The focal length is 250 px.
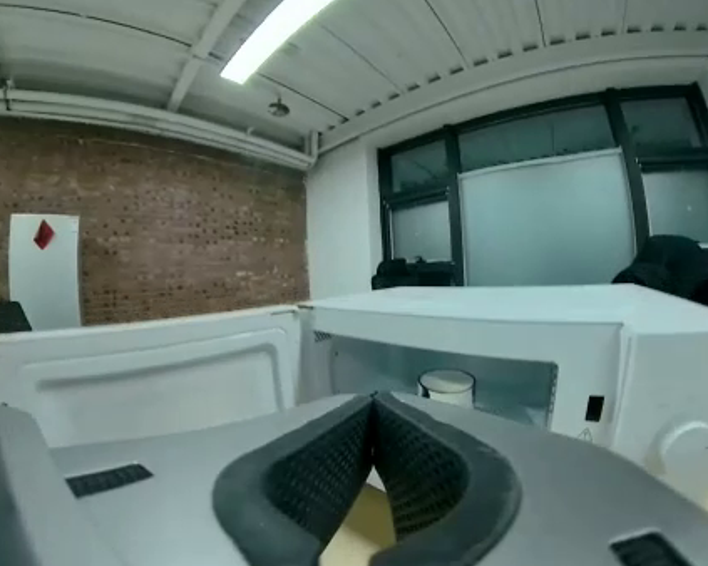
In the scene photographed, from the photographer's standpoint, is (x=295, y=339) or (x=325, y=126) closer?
(x=295, y=339)

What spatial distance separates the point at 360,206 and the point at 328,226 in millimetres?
586

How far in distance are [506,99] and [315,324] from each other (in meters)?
2.857

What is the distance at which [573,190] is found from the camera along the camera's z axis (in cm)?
179.7

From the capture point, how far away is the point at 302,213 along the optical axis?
11.921 feet

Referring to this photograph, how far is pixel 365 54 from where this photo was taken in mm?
1769

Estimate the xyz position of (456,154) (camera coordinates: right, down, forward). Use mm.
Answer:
(1142, -1447, 2520)

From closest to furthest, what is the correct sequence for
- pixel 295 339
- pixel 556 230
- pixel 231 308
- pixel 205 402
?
pixel 205 402 → pixel 295 339 → pixel 556 230 → pixel 231 308

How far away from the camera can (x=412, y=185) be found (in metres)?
2.962

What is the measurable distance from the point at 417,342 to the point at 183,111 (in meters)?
3.536

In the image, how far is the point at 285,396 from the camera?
1.043 ft

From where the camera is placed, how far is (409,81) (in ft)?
7.009

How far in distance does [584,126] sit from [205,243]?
4173mm

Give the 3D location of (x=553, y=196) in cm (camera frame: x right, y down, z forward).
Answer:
(189.7, -81.3, 193.0)

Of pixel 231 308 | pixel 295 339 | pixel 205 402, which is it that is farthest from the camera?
pixel 231 308

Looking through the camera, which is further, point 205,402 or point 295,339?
point 295,339

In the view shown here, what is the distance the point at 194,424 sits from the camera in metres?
0.245

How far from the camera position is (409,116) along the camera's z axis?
7.960 feet

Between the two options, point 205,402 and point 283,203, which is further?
point 283,203

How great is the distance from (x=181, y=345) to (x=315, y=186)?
11.850 ft

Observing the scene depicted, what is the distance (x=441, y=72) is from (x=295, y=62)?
1416 millimetres

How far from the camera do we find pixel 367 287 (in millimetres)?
3058

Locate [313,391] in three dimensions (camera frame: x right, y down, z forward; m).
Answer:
(-0.059, 0.155, 0.351)
